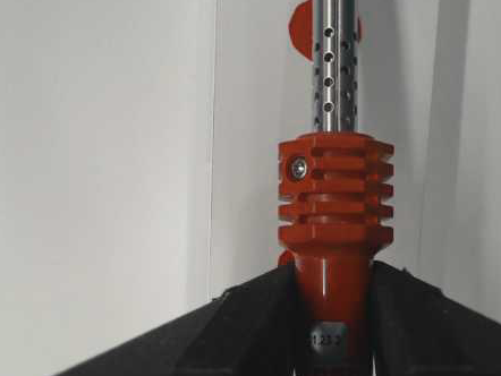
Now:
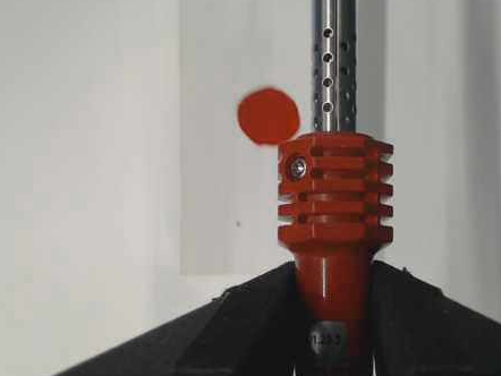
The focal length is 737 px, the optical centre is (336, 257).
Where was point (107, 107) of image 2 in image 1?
[124, 240]
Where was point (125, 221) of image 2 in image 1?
hidden
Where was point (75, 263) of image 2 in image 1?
out of view
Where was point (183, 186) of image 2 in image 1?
hidden
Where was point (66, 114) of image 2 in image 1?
[76, 249]
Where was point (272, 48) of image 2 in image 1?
hidden
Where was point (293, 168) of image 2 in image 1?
on the gripper
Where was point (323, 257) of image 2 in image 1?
moved
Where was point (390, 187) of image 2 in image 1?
on the gripper
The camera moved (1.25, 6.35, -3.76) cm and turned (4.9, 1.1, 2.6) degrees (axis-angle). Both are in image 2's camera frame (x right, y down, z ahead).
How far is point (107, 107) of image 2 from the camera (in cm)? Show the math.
Match in image 1: (124, 240)
Lens distortion: small
Corrected for the turn = (124, 240) rotated by (-4.9, -1.1, -2.6) degrees = (109, 313)
Shift in y = 313 - 107 = 206 px
Pixels from centre = 313 - 257 = 56 px
Depth = (focal length * move down - pixels from centre * move ahead) / shift = (737 * 6.35 - 56 * (-3.76)) / 206 = (4679.95 - (-210.56)) / 206 = 4890.51 / 206 = 23.7 cm
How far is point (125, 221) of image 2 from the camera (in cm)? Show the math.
Match in image 1: hidden, so can't triangulate
Estimated depth ≈ 23.9 cm
